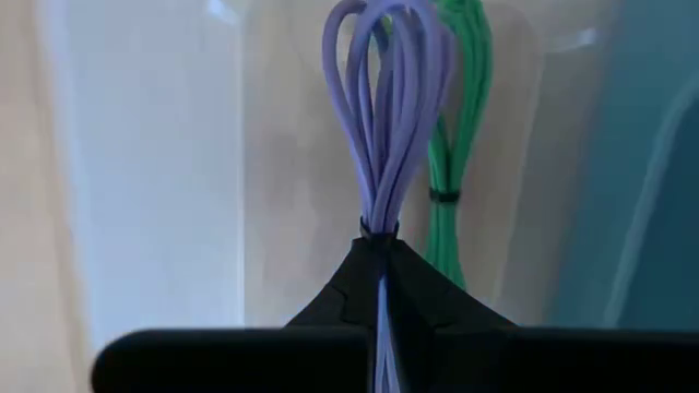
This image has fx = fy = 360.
How far back from the spot at (x=416, y=345) is the spot at (x=258, y=223) along the optical axis? I need it in m. Round it. Just the number. Answer: 0.09
Is the spot at (x=164, y=57) more distant from the camera than 0.08 m? True or false? Answer: True
Say how far the spot at (x=214, y=104) is from the spot at (x=73, y=39). I need it in m. Round it. Just the number. Answer: 0.06
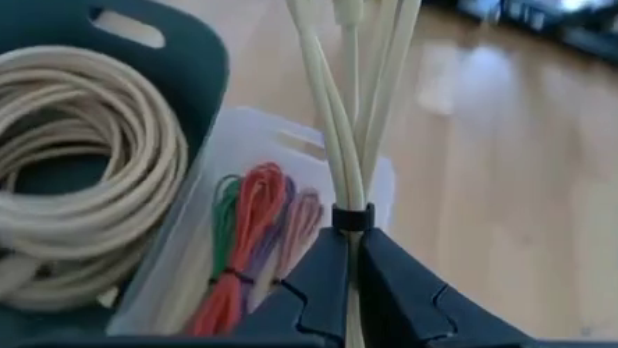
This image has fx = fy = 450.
Is the spot at (x=599, y=280) more distant from the camera than 0.7 m? True or false? Answer: False
Say how far the spot at (x=57, y=160) is from the spot at (x=599, y=280). I need it in m. Round it. Just the number. Answer: 0.50
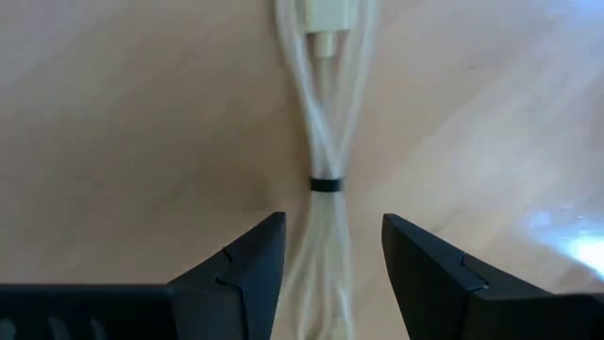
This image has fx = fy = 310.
Is the spot at (x=426, y=22) more distant from the camera than 0.27 m? True or false? Answer: False
Say how far the spot at (x=445, y=224) is from the spot at (x=254, y=85). I need it in m. Round it. Just the number. Answer: 0.12
